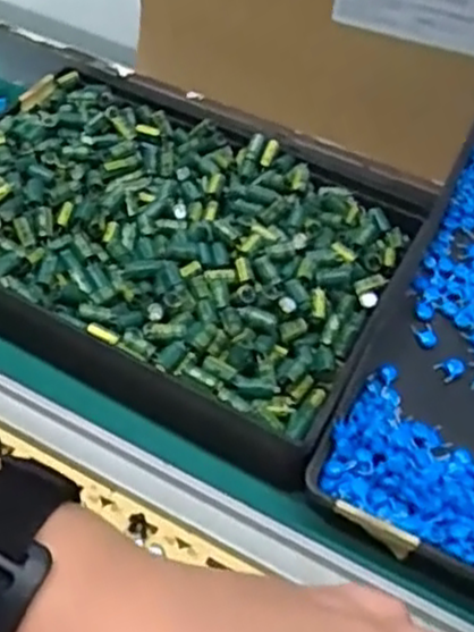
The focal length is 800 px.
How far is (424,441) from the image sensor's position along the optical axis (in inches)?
13.22

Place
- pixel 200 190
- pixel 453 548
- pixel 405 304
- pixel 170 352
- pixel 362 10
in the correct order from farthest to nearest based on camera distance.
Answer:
pixel 362 10 → pixel 200 190 → pixel 405 304 → pixel 170 352 → pixel 453 548

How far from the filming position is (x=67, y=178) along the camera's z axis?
390mm

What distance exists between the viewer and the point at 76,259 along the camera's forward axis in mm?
366

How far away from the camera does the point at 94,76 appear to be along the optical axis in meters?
0.451

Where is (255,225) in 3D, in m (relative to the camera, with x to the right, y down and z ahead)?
(0.009, -0.045, 0.392)

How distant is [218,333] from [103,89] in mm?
174

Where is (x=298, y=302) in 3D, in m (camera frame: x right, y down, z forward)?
(0.027, -0.007, 0.368)

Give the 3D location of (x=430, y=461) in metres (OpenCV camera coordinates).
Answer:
(0.075, 0.056, 0.330)

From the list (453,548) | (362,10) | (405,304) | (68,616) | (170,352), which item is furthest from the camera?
(362,10)

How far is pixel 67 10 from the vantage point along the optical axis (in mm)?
889

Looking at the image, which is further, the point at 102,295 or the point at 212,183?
the point at 212,183

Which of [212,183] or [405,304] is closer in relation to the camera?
[405,304]

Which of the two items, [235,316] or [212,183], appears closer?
[235,316]

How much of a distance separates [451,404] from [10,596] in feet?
0.678

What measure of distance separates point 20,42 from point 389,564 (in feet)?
1.158

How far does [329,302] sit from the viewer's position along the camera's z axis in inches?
14.66

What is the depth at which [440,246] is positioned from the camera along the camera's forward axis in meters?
0.387

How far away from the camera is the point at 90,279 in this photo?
1.184 ft

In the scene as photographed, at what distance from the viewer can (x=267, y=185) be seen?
16.08 inches

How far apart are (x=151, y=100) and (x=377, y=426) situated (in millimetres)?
224

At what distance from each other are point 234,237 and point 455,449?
13.7cm

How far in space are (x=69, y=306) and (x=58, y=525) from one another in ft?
0.445
